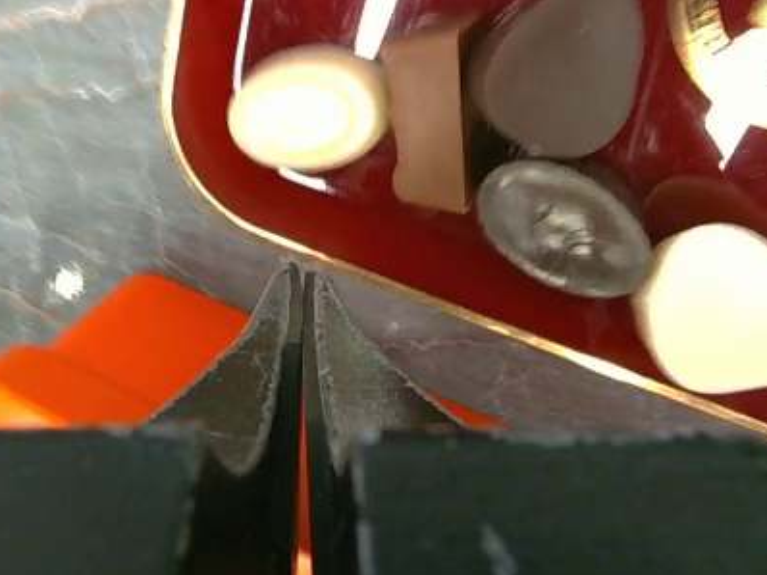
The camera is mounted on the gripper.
The width of the chocolate located at [555, 68] is 0.032 m.
